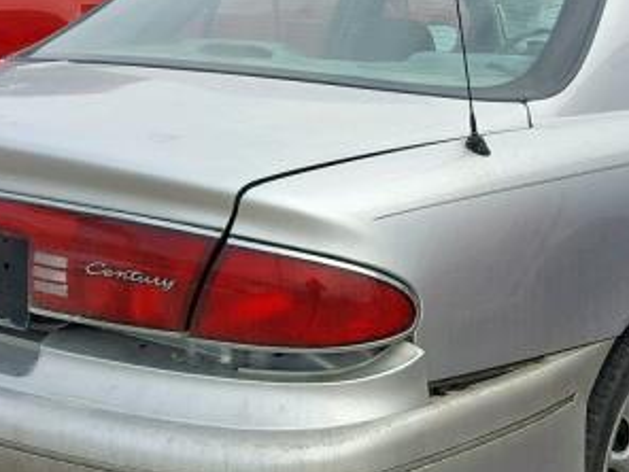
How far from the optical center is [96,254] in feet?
7.50

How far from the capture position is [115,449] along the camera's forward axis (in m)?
2.22

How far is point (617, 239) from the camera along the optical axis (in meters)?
2.61

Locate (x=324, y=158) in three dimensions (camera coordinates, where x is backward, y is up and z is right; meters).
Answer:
(-2.29, 0.13, 0.02)

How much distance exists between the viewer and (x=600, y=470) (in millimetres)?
2655

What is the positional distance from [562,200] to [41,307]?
0.94 metres

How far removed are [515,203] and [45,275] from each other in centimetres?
81

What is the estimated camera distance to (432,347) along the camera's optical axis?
2.22m

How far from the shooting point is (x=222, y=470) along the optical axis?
2.14 meters

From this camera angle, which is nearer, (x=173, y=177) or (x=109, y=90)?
(x=173, y=177)

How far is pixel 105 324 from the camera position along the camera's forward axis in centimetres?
230

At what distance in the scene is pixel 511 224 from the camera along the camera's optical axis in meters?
2.37

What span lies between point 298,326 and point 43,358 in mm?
485

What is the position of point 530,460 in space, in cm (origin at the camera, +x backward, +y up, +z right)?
(-241, -39, 38)

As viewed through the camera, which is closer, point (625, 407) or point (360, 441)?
point (360, 441)

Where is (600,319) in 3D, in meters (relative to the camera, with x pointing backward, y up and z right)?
(-2.56, -0.16, 0.53)

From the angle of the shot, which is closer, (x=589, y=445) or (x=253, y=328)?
(x=253, y=328)

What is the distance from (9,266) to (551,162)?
984mm

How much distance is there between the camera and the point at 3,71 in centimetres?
309

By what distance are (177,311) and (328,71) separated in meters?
0.87

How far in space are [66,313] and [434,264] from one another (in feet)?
2.05
